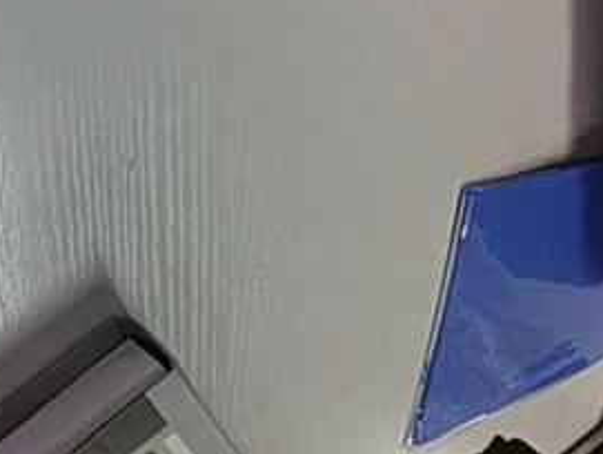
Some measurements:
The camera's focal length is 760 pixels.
is the camera less than 30 centimeters away from the spot at pixel (92, 439)
=> yep
is the camera less than 27 centimeters away from the spot at pixel (397, 199)
=> nope
is the camera less than 100 centimeters away from the spot at pixel (568, 399)
=> yep
is the camera less than 60 centimeters away from the spot at pixel (435, 350)
=> yep
is the camera less than 50 centimeters away from the spot at pixel (190, 201)
=> yep
is the camera less than 20 centimeters away from the spot at pixel (319, 34)
=> nope
